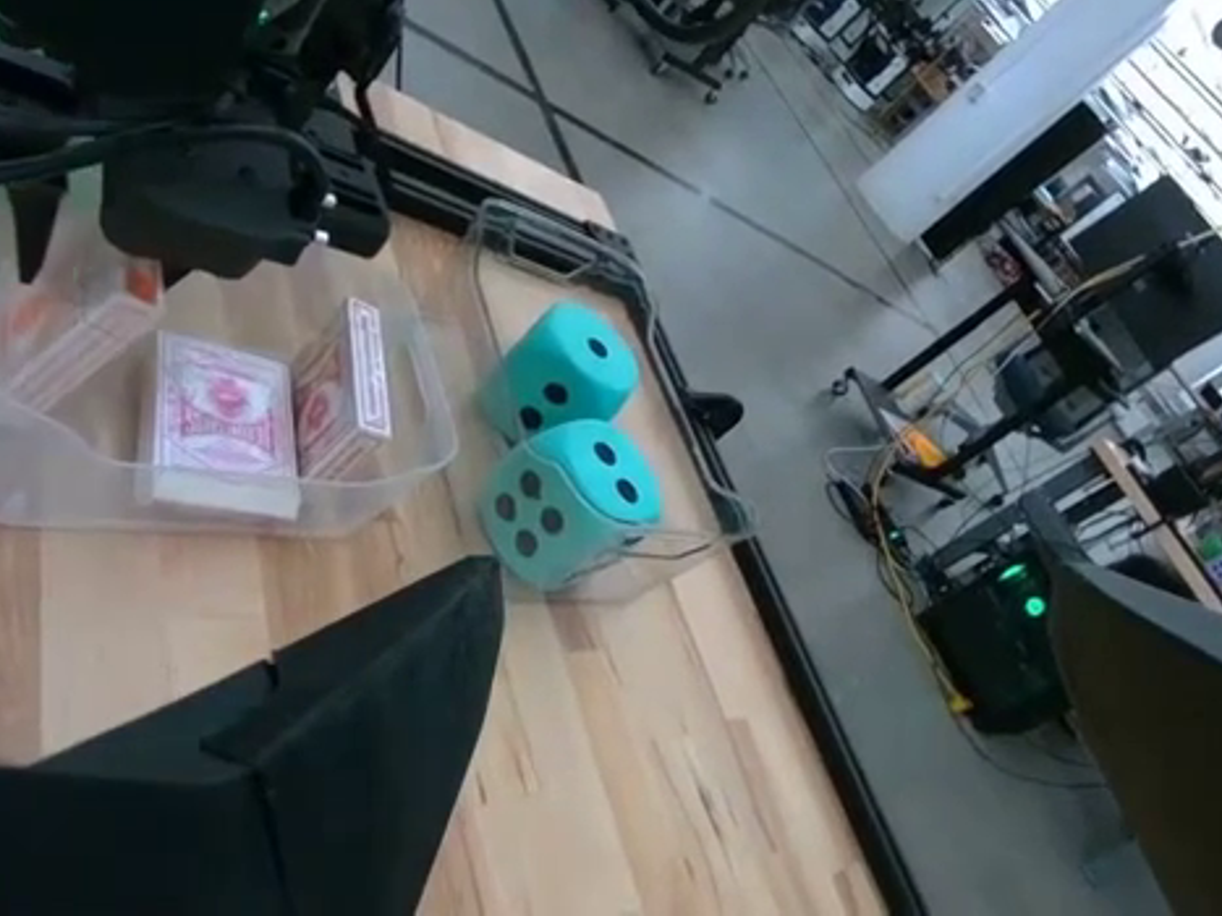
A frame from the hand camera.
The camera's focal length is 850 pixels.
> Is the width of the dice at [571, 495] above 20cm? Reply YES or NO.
NO
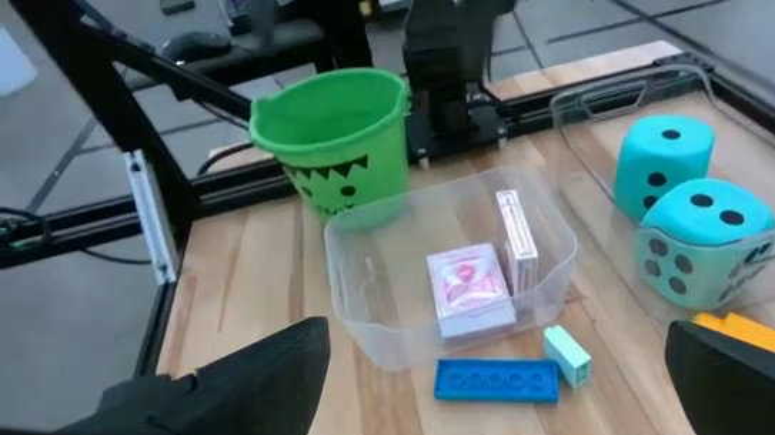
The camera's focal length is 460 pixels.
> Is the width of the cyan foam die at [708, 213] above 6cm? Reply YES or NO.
YES
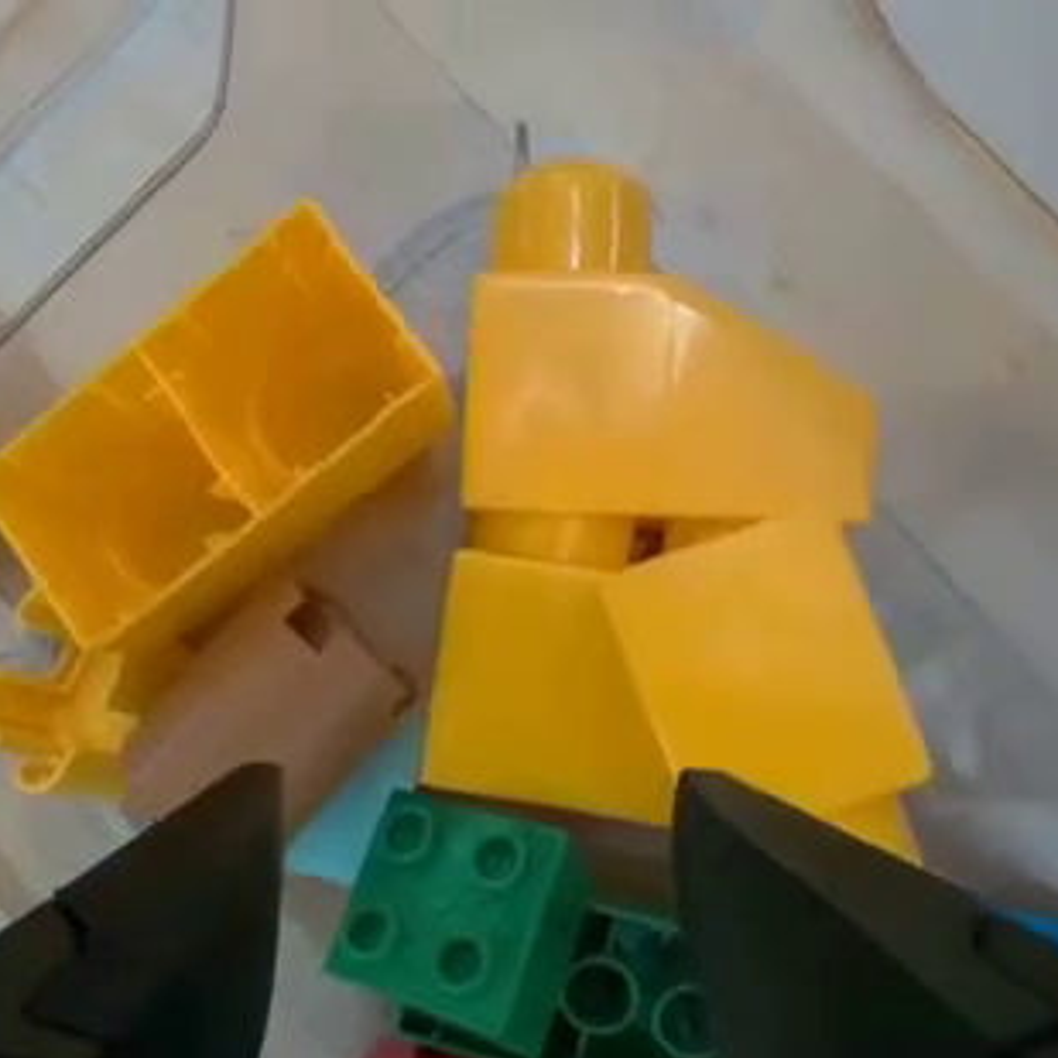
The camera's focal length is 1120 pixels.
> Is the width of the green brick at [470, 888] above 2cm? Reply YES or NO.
YES
